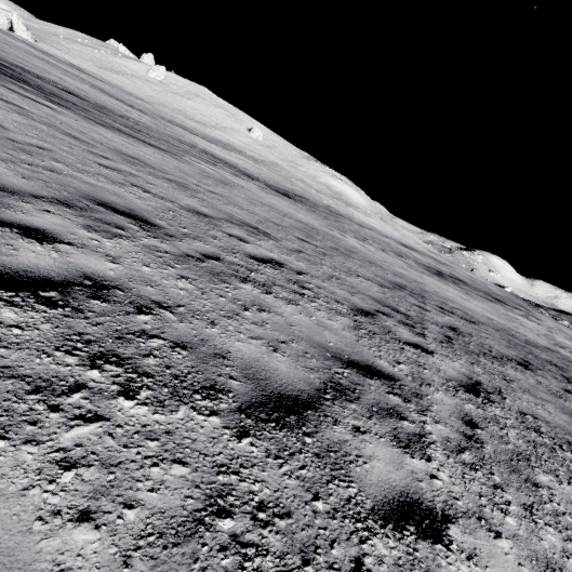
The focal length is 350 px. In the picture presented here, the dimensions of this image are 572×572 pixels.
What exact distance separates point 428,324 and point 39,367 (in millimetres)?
7902

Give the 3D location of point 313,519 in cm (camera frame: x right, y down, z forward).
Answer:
(16, 132, 193)

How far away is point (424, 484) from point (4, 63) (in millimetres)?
25216

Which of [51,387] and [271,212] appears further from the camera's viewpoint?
[271,212]

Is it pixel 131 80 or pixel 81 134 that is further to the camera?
pixel 131 80

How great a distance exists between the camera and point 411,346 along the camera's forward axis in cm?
595

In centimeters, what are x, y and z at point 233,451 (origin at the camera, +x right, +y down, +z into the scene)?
(-32, 102, 211)

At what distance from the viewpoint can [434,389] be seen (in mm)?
4611

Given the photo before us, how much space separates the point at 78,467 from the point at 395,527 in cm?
187

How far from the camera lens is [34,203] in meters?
4.05

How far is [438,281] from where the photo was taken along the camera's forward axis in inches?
824

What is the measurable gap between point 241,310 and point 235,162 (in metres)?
34.4

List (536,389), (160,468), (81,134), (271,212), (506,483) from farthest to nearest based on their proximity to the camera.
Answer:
(271,212)
(81,134)
(536,389)
(506,483)
(160,468)

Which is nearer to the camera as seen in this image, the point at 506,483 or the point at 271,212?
the point at 506,483

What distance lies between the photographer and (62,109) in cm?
1229

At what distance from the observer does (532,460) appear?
4039mm

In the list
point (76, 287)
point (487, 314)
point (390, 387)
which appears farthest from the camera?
point (487, 314)

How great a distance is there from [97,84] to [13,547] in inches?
2075

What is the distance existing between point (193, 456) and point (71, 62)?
71.8 m

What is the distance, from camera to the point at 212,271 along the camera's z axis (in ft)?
15.6

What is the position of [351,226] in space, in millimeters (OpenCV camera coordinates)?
(6003, -5344, 31365)

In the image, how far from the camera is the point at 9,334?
83.8 inches

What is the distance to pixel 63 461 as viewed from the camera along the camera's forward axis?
5.25 ft
